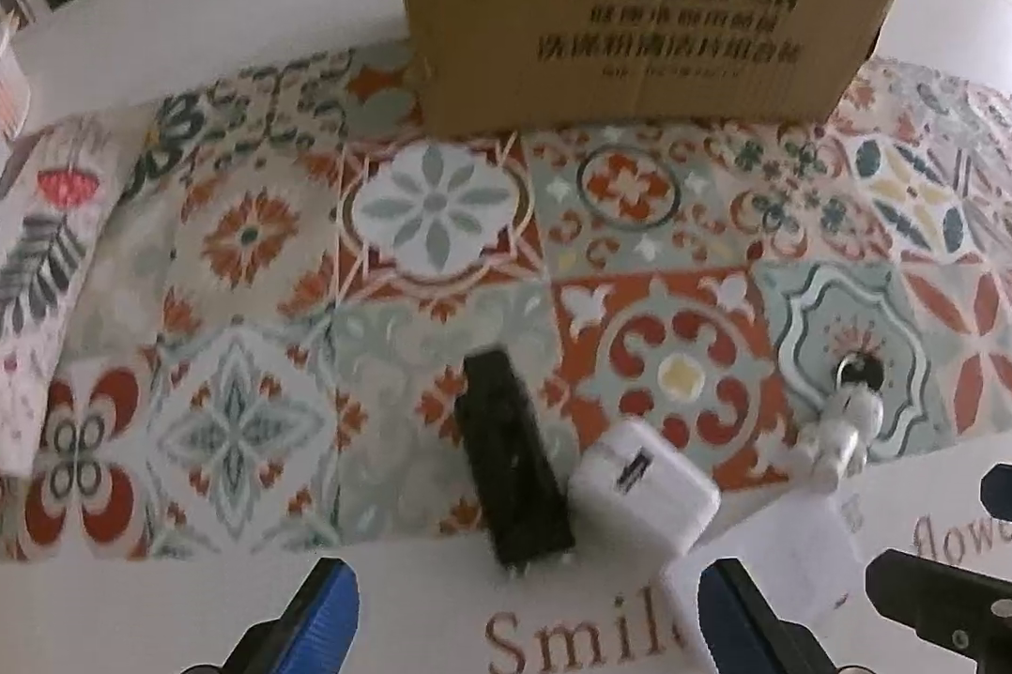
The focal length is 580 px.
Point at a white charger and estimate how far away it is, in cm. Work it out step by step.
Position in the image: (636, 485)
Edges: (591, 448), (695, 542)
Apparent size = sqrt((695 - 591)^2 + (542 - 448)^2) = 140 px
Real size: about 4.3 cm
Depth = focal length * real size / apparent size = 580 * 4.3 / 140 = 17.8 cm
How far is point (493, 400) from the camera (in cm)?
17.7
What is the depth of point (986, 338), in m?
0.243
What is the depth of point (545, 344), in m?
0.233
